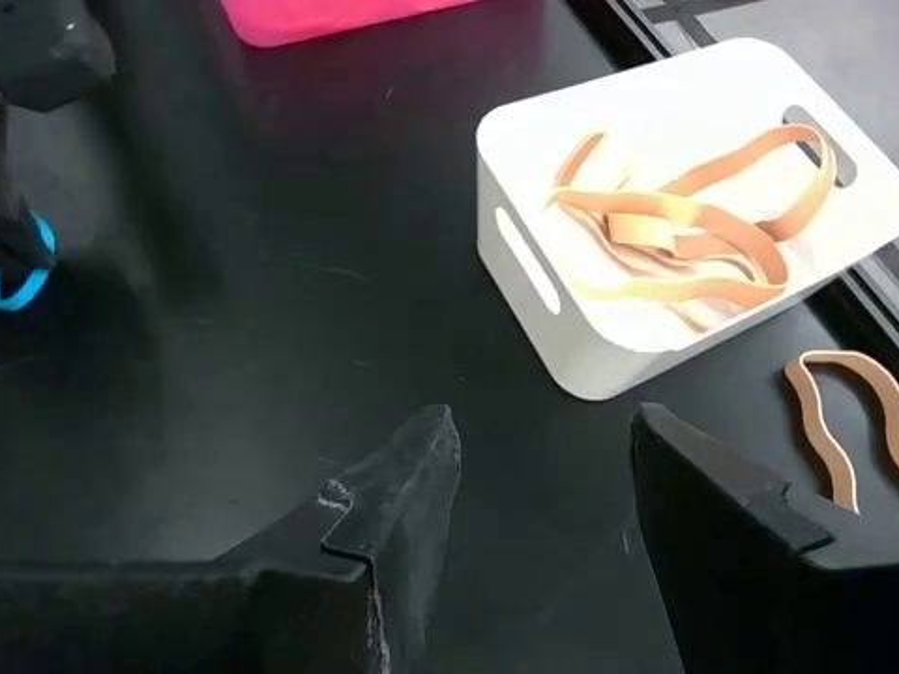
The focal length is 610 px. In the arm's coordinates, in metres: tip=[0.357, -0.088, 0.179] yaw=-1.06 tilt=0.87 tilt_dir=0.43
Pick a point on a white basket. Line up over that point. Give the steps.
White basket: pixel (688, 105)
Going straight down, the gripper lands at: (477, 574)
Offset right in the image ≈ 0.111 m
Offset up in the image ≈ 0.241 m
Image right, in the arm's axes = (cos(yaw), sin(yaw)) = (cos(-1.06), sin(-1.06)) = (0.489, -0.872)
Image up, in the arm's axes = (-sin(yaw), cos(yaw)) = (0.872, 0.489)
Move = offset right · image right + offset up · image up = 0.111 · (0.489, -0.872) + 0.241 · (0.872, 0.489) = (0.264, 0.021) m
Goal = tip + move = (0.357, -0.088) + (0.264, 0.021) = (0.621, -0.067) m
Distance to move = √(0.264² + 0.021²) = 0.265 m
Lined up before moving (within 0.02 m)? 0.265 ≥ 0.02, so no
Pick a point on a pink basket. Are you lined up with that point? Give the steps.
Pink basket: pixel (287, 29)
Going straight down, the gripper lands at: (477, 574)
Offset right in the image ≈ -0.131 m
Offset up in the image ≈ 0.325 m
Image right, in the arm's axes = (cos(yaw), sin(yaw)) = (cos(-1.06), sin(-1.06)) = (0.489, -0.872)
Image up, in the arm's axes = (-sin(yaw), cos(yaw)) = (0.872, 0.489)
Move = offset right · image right + offset up · image up = -0.131 · (0.489, -0.872) + 0.325 · (0.872, 0.489) = (0.219, 0.273) m
Goal = tip + move = (0.357, -0.088) + (0.219, 0.273) = (0.576, 0.185) m
Distance to move = √(0.219² + 0.273²) = 0.350 m
Lined up (within 0.02 m)? 0.350 ≥ 0.02, so no
